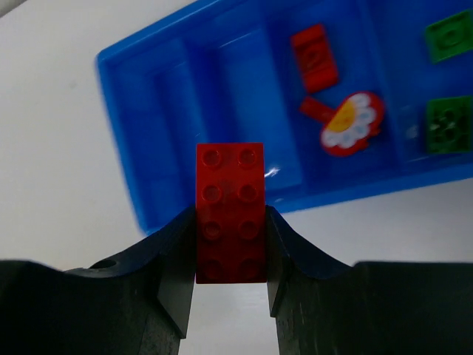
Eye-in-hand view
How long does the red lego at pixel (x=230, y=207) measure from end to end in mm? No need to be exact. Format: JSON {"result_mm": 63}
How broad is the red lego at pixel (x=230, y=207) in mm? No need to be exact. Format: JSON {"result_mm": 31}
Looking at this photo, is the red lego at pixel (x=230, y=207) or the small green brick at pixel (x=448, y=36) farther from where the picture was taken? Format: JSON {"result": "small green brick"}
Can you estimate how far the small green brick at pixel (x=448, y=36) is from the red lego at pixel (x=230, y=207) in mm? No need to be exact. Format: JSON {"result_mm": 253}
